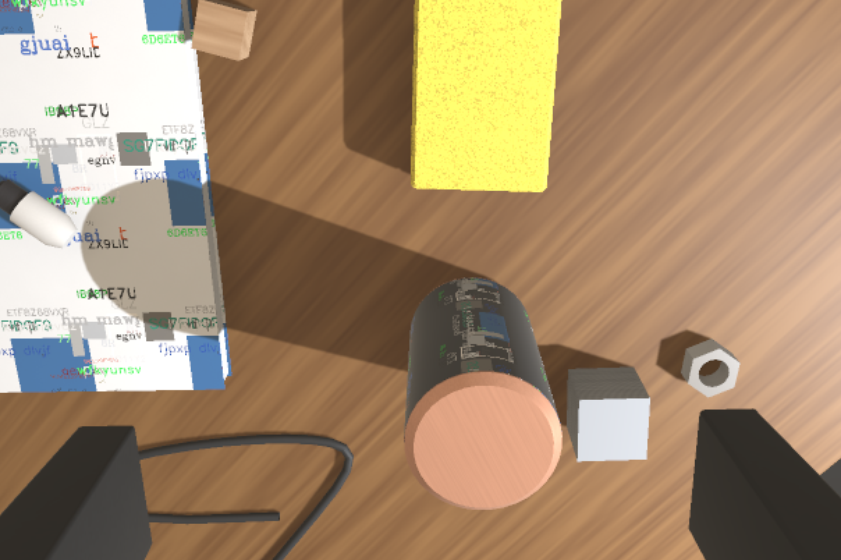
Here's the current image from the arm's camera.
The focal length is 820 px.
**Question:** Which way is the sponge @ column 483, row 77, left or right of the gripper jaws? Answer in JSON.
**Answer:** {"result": "right"}

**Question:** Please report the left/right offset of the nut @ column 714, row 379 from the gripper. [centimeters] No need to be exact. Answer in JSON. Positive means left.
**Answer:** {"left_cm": -17}

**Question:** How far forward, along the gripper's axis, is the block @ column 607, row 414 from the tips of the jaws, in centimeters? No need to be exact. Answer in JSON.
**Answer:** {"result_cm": 28}

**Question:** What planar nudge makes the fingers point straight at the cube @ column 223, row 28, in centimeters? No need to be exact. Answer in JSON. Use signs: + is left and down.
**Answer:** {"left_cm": 9, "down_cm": -5}

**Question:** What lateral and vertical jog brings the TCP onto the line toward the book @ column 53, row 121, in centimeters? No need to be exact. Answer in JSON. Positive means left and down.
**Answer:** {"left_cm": 17, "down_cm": -1}

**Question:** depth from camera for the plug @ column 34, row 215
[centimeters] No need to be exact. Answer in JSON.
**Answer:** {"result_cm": 40}

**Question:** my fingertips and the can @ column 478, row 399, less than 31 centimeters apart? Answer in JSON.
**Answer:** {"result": true}

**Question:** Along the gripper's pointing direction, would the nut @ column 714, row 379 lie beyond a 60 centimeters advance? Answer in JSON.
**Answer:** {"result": false}

